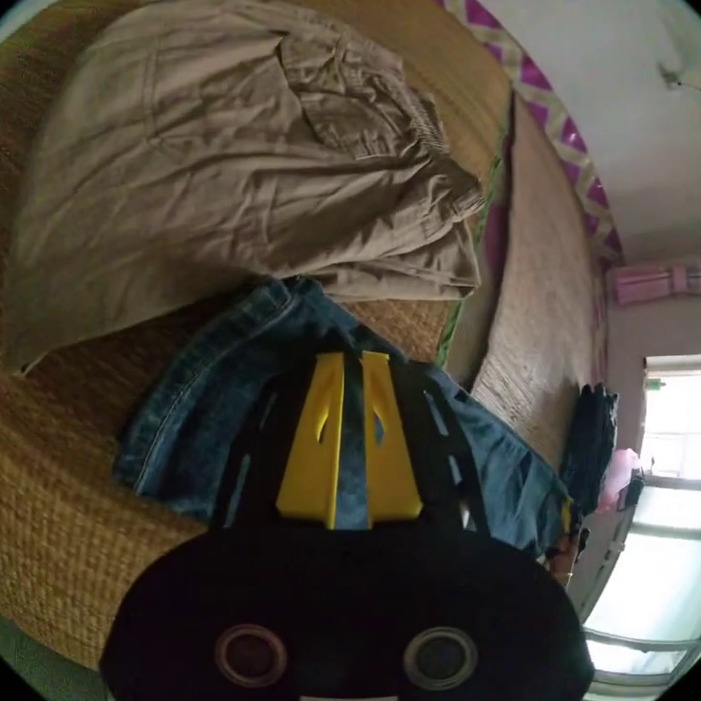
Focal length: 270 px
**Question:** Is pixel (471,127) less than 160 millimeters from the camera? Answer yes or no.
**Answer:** no

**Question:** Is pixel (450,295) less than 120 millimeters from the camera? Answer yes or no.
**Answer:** no

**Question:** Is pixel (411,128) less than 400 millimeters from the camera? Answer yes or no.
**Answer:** yes

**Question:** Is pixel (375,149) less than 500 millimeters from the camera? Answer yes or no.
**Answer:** yes

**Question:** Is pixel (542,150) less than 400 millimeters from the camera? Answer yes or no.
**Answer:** no

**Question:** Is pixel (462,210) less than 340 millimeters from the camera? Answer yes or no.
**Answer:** yes

